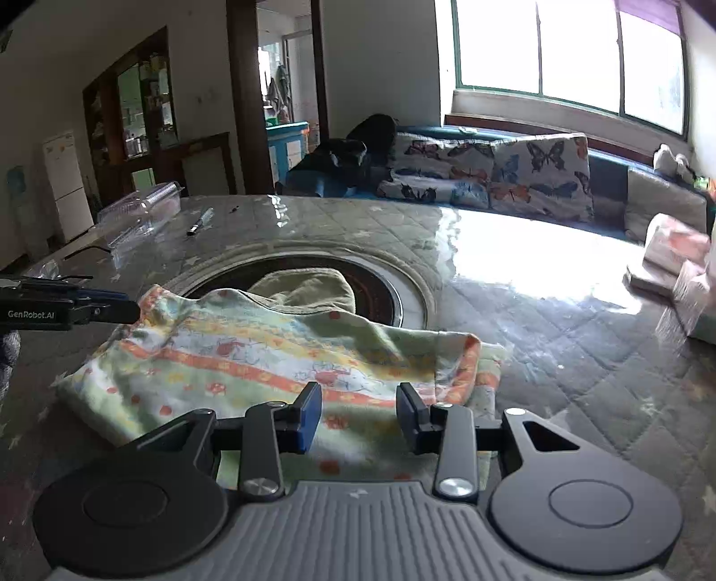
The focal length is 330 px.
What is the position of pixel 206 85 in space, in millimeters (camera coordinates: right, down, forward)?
(-1299, -1958, 2189)

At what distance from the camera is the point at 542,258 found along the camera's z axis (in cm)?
36.3

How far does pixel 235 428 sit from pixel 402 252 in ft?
1.07

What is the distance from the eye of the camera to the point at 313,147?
3.99 m

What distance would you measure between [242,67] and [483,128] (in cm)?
191.4

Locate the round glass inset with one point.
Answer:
[385,290]

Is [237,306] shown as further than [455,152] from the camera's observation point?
No

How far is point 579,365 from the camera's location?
215 millimetres

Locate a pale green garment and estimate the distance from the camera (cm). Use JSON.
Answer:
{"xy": [268, 362], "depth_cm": 21.5}

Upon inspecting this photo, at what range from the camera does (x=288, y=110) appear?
12.114ft

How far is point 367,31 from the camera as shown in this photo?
5.150 ft

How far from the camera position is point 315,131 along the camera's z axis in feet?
13.08

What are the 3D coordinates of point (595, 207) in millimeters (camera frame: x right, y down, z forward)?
(1334, -579, 1453)

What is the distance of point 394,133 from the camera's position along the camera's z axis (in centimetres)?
175.7

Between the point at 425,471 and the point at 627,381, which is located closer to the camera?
the point at 425,471

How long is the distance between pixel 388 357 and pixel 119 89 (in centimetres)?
523.6

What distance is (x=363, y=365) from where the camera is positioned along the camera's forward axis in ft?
0.73

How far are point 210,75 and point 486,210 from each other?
2488 millimetres

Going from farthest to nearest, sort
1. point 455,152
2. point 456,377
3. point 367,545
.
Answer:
point 455,152 → point 456,377 → point 367,545
